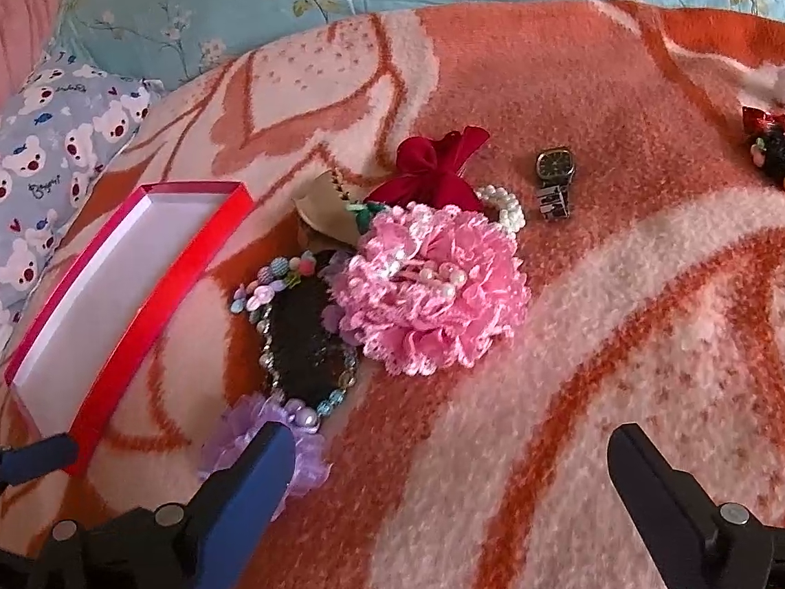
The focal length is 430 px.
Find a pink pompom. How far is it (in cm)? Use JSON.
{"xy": [408, 323], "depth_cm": 19.2}
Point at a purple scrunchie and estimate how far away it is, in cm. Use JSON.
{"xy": [244, 419], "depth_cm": 18.7}
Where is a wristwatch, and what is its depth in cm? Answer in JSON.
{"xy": [553, 164], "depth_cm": 28.4}
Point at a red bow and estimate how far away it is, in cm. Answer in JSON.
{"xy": [427, 164], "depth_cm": 31.2}
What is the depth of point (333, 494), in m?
0.171
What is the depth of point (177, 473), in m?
0.203
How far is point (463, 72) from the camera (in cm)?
39.7
